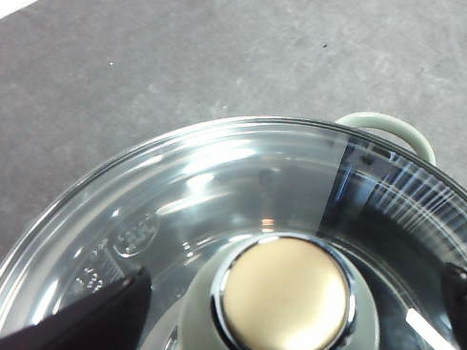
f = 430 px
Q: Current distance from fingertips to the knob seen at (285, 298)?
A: 0.8 cm
